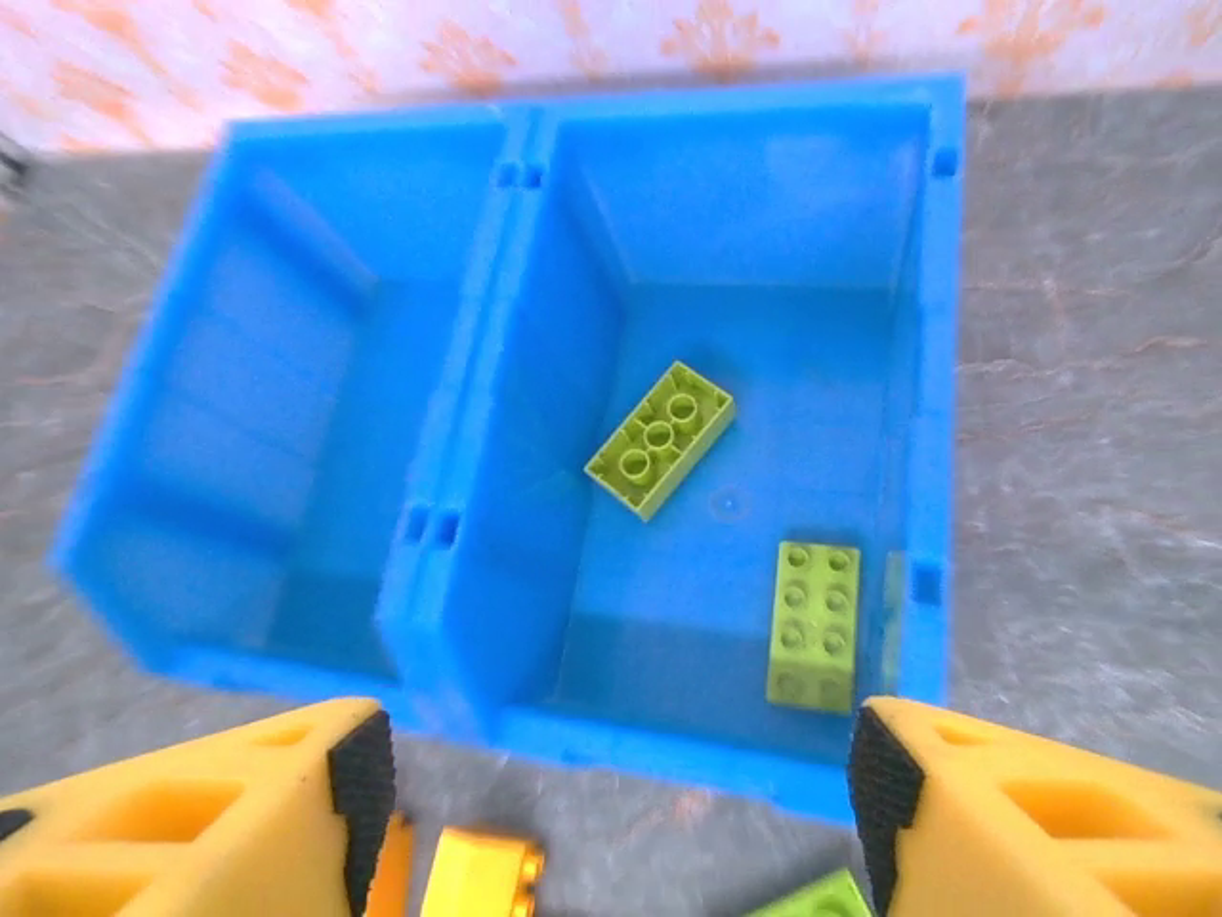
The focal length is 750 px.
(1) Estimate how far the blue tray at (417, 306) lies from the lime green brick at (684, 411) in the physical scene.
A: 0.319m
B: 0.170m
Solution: B
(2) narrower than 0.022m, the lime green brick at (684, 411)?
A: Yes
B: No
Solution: B
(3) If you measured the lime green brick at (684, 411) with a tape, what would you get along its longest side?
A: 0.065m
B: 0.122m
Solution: A
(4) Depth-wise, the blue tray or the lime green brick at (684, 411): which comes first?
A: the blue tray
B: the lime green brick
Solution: B
